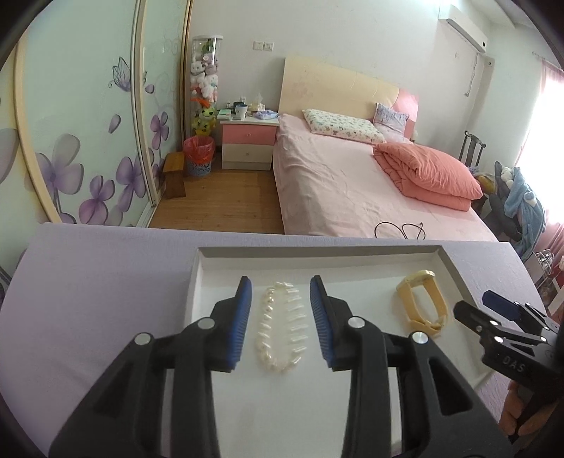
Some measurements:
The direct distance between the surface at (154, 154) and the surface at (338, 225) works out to 50.1 in.
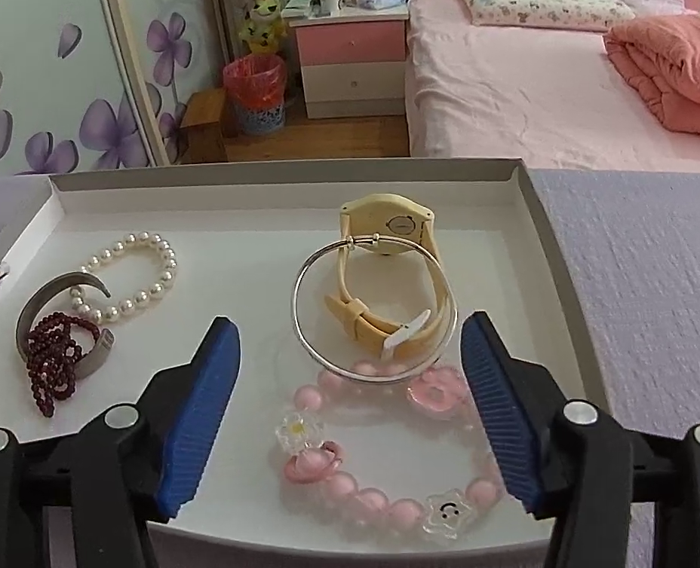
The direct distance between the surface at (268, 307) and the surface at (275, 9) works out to 74.0 in.
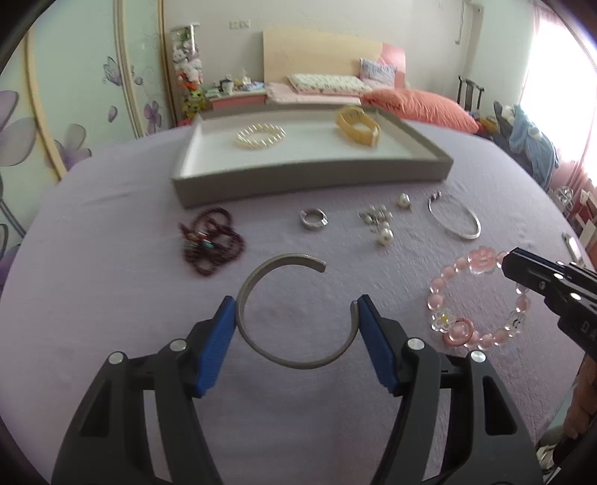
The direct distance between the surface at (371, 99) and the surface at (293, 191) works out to 60.3 in.
